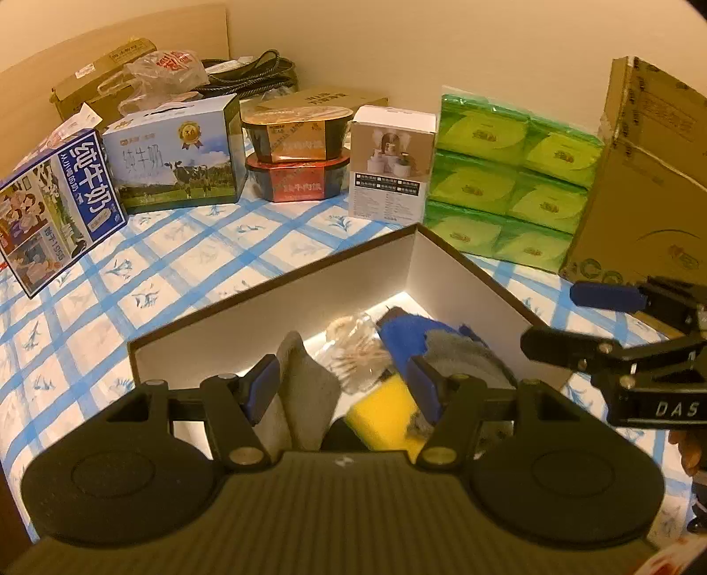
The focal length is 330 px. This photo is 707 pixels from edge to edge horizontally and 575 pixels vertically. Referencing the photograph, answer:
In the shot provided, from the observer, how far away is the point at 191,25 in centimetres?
105.0

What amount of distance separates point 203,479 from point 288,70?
1399 millimetres

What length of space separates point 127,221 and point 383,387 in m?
0.621

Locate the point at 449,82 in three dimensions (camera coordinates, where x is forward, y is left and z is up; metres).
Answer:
(0.888, -0.343, 0.642)

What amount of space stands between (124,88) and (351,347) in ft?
3.457

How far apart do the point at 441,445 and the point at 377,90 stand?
123.0 cm

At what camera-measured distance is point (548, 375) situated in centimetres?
27.3

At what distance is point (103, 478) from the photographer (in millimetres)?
42

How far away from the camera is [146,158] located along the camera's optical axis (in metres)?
0.534

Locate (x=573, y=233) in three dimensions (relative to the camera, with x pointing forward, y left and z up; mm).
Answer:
(441, -378, 77)

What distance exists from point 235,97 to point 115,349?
50.4 cm

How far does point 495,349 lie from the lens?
342 millimetres

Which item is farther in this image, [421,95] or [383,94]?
[383,94]

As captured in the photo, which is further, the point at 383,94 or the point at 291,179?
the point at 383,94

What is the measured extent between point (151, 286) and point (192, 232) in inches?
5.67

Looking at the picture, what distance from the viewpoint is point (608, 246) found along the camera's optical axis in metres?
0.402

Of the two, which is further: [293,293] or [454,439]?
[293,293]

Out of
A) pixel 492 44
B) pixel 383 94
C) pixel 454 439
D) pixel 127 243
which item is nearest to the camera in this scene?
pixel 454 439

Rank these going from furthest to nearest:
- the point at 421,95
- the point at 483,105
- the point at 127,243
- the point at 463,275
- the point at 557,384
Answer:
the point at 421,95 > the point at 127,243 > the point at 483,105 > the point at 463,275 > the point at 557,384

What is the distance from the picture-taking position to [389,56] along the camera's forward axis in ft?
3.083

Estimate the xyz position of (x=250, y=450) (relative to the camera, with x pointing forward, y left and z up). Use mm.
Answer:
(62, 20, -36)

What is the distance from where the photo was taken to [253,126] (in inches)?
20.58

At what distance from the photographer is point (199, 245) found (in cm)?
53.2
